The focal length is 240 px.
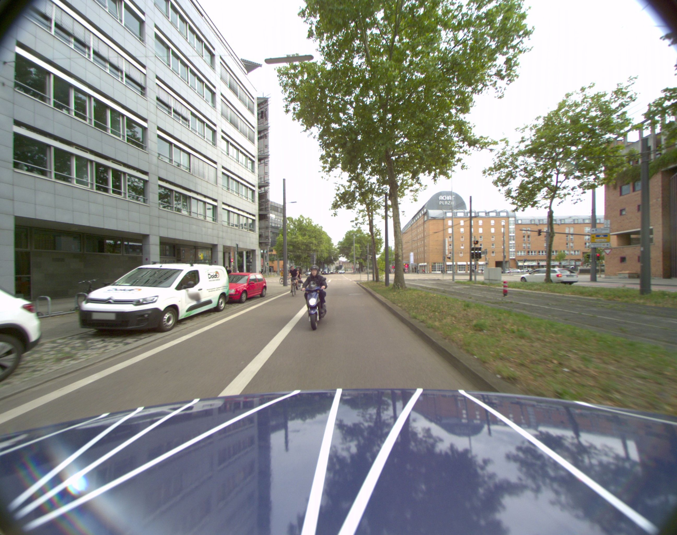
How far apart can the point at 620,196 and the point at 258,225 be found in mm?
48989

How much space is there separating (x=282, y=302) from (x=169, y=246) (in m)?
15.4

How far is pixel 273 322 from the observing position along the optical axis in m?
7.70

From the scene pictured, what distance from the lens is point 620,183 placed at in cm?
3293

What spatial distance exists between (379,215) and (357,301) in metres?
14.0

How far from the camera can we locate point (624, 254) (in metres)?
32.7

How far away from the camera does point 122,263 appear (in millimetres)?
15507

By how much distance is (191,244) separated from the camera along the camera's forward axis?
19.3 meters

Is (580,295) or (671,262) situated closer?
(580,295)

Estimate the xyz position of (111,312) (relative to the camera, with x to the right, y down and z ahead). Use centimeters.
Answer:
(-517, 95, 539)

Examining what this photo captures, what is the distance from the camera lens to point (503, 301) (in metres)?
11.2

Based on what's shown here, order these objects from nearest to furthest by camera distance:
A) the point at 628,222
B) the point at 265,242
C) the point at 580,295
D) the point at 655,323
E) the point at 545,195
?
the point at 655,323, the point at 580,295, the point at 545,195, the point at 265,242, the point at 628,222

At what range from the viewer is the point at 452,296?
13739mm

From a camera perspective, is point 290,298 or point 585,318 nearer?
point 585,318

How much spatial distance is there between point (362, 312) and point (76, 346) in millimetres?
7645

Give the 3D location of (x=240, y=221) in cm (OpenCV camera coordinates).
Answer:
(-992, -489, 2376)

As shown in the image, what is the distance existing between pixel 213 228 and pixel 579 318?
22584mm

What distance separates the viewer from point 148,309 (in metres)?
5.73

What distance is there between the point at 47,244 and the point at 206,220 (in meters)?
14.4

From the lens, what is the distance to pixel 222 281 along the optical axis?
943 centimetres

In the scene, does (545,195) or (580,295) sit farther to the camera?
(545,195)

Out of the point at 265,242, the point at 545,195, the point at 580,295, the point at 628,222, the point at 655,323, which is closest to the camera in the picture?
the point at 655,323

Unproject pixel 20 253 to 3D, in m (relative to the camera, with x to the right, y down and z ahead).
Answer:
(-15.05, -0.78, 11.21)
